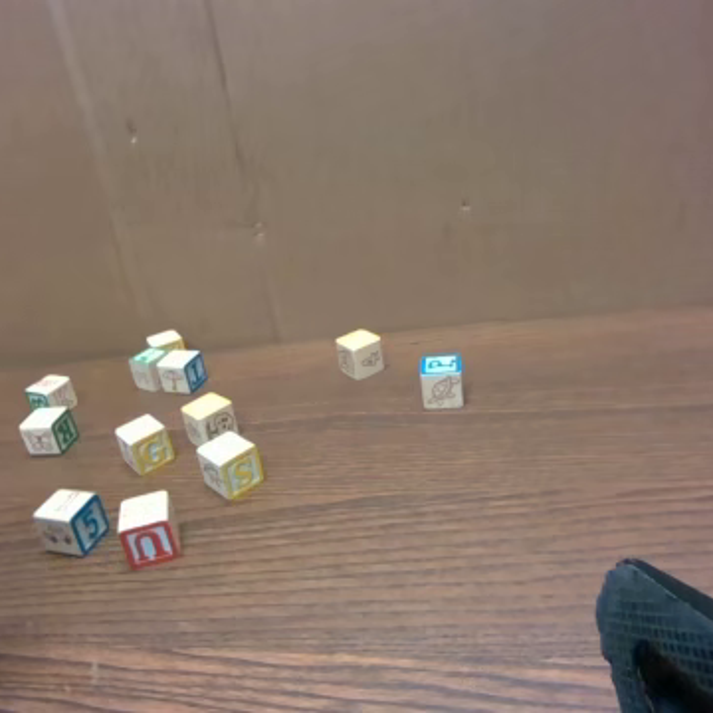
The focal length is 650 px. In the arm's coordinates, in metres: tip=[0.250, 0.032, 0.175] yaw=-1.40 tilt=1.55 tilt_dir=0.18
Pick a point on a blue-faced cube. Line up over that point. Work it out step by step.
Blue-faced cube: pixel (442, 365)
Going straight down, the gripper lands: below the picture
Offset right in the picture ≈ 0.082 m
Offset up in the picture ≈ 0.361 m
Picture right, in the arm's axes = (cos(yaw), sin(yaw)) = (cos(-1.40), sin(-1.40)) = (0.170, -0.985)
Picture up, in the arm's axes = (-sin(yaw), cos(yaw)) = (0.985, 0.170)
Move = offset right × picture right + offset up × picture up = 0.082 × (0.170, -0.985) + 0.361 × (0.985, 0.170) = (0.370, -0.019) m
Target = tip + move = (0.250, 0.032) + (0.370, -0.019) = (0.620, 0.013) m
Length of the move = √(0.370² + (-0.019)²) = 0.370 m
Lined up before the move (within 0.02 m)? 0.370 ≥ 0.02, so no
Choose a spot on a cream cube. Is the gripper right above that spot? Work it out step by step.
Cream cube: pixel (230, 464)
Going straight down, the gripper lands: below the picture
Offset right in the picture ≈ -0.074 m
Offset up in the picture ≈ 0.280 m
Picture right, in the arm's axes = (cos(yaw), sin(yaw)) = (cos(-1.40), sin(-1.40)) = (0.170, -0.985)
Picture up, in the arm's axes = (-sin(yaw), cos(yaw)) = (0.985, 0.170)
Move = offset right × picture right + offset up × picture up = -0.074 × (0.170, -0.985) + 0.280 × (0.985, 0.170) = (0.263, 0.120) m
Target = tip + move = (0.250, 0.032) + (0.263, 0.120) = (0.513, 0.152) m
Length of the move = √(0.263² + 0.120²) = 0.289 m
Lined up (within 0.02 m)? 0.289 ≥ 0.02, so no
